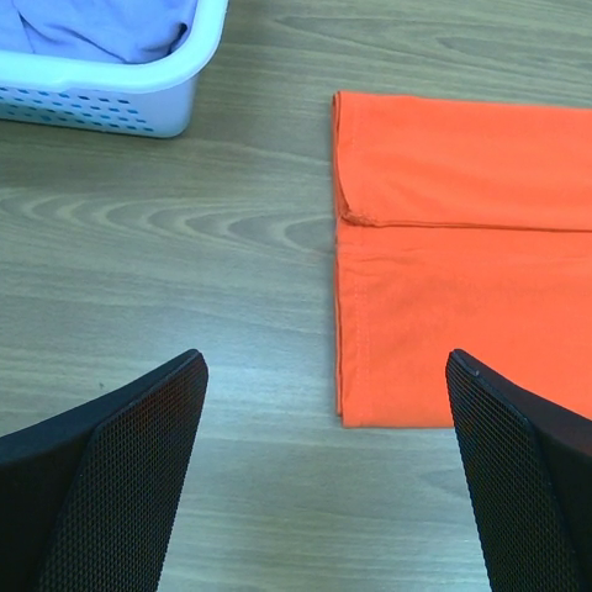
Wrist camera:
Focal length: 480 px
To get the orange cloth @ [550, 241] over to the basket @ [67, 85], would it have to move closer to the camera or farther from the camera?
A) closer B) farther
A
To put the orange cloth @ [550, 241] where the basket @ [67, 85] is, should it go right or left in the photo?
A) right B) left
B
To land on the orange cloth @ [550, 241], should the basket @ [67, 85] move up or down on screen?
A) up B) down
B
